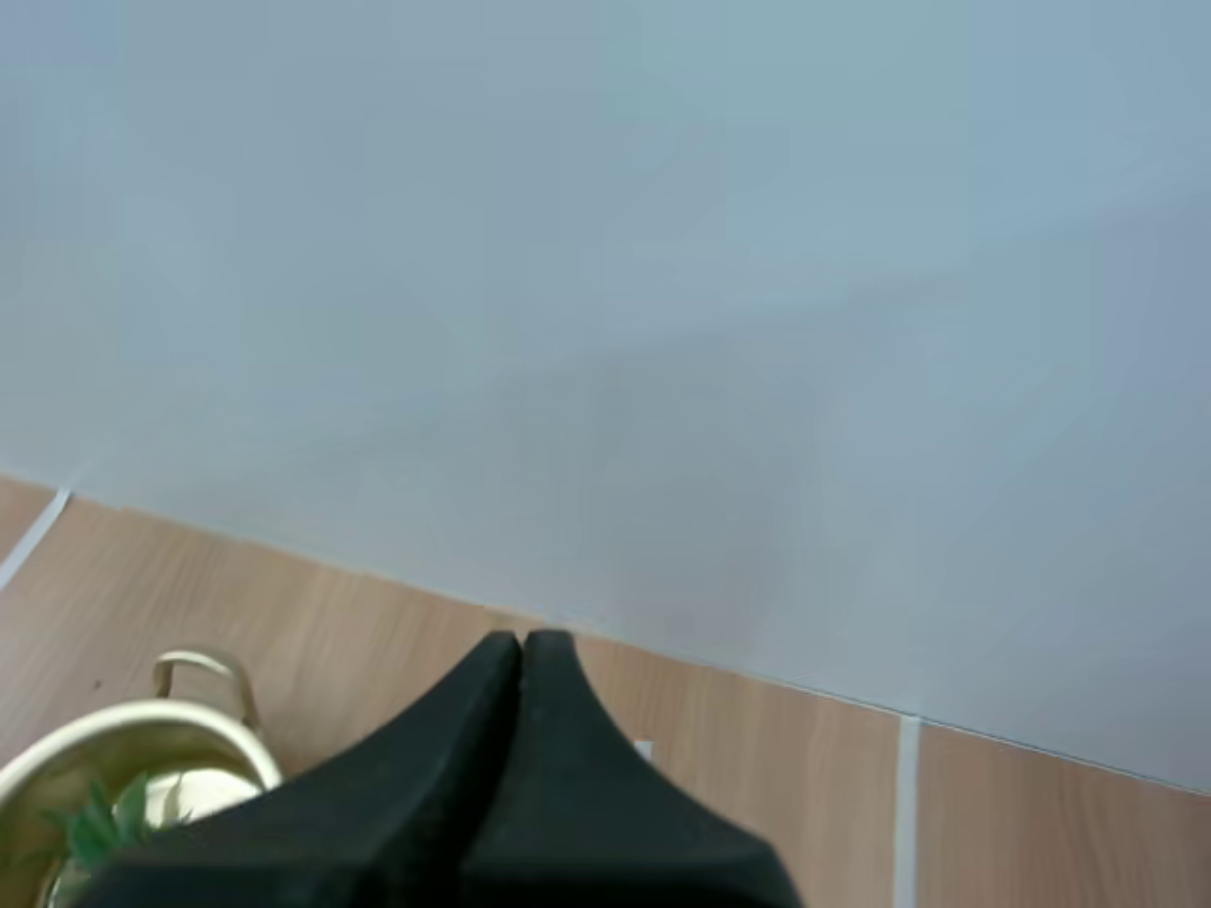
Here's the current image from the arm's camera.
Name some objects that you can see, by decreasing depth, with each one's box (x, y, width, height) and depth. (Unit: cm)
- gold metal pot: [0, 649, 282, 259]; 38.0 cm
- green plant: [44, 774, 145, 126]; 36.4 cm

